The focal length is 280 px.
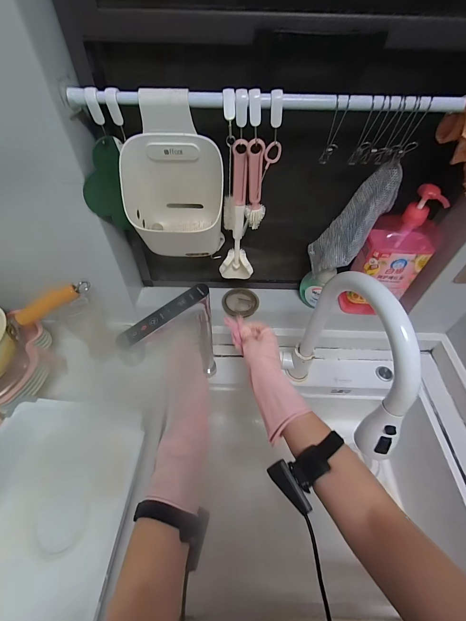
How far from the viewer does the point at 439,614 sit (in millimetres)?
219

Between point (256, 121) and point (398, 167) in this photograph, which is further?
point (398, 167)

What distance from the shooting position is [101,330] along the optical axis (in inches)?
25.13

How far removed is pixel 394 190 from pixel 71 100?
0.487 meters

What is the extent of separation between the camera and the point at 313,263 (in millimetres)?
588

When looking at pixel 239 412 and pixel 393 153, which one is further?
pixel 239 412

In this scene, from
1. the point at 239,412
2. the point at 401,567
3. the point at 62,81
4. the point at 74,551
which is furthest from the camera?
the point at 239,412

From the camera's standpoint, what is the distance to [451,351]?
64.6cm

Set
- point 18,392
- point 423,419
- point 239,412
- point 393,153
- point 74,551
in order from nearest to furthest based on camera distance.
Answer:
1. point 393,153
2. point 74,551
3. point 18,392
4. point 423,419
5. point 239,412

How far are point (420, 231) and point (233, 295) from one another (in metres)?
0.383

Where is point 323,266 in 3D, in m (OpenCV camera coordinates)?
(0.178, -0.086, 0.550)

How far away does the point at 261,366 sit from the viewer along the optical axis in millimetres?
457

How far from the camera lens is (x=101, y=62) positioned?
0.368 meters

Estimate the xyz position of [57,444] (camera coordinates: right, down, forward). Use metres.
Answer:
(-0.324, 0.246, 0.514)

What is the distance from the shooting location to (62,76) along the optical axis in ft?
1.149

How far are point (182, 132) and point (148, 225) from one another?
18.4 cm

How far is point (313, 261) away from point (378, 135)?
244 millimetres

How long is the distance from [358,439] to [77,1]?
0.655m

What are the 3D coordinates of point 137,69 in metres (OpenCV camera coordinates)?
(-0.132, -0.334, 0.386)

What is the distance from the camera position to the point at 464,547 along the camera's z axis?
1.617 ft

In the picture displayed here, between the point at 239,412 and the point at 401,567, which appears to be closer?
the point at 401,567

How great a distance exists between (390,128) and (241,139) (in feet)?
0.676

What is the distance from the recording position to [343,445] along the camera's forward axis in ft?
1.271
